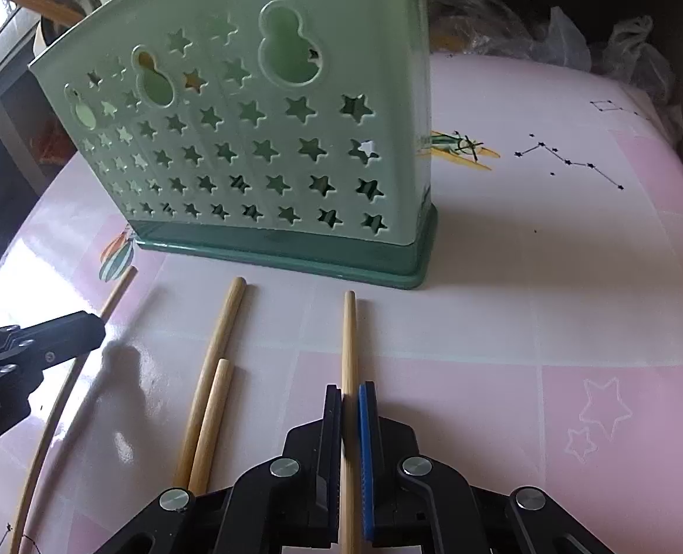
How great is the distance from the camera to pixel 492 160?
0.205 metres

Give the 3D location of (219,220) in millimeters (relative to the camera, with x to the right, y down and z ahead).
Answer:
(-59, -28, 166)

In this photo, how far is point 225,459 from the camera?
121mm

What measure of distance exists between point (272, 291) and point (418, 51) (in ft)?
0.394

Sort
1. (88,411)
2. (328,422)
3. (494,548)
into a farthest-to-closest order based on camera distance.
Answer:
(88,411) > (328,422) > (494,548)

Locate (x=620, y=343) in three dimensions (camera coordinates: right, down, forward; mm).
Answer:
(120, 26, 119)

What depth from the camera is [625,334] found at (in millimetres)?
121

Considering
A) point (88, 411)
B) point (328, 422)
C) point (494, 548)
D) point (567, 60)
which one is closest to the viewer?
point (494, 548)

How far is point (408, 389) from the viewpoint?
128mm

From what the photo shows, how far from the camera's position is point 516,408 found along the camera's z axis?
0.115 meters

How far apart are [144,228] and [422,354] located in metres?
0.176

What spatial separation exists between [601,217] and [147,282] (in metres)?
0.263

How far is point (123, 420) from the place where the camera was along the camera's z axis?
0.137m

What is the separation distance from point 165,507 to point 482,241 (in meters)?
0.165

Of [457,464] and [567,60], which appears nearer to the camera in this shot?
[457,464]

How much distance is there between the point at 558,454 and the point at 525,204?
0.429ft

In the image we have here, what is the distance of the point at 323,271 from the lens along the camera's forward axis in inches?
6.50

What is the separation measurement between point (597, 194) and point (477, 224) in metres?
0.087

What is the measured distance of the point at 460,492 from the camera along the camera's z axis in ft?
0.207

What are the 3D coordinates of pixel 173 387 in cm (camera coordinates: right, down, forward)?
(-7.6, 4.8, 14.4)

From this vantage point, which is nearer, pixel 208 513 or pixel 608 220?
pixel 208 513

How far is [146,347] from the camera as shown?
161 mm

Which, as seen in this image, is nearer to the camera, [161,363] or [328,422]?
[328,422]
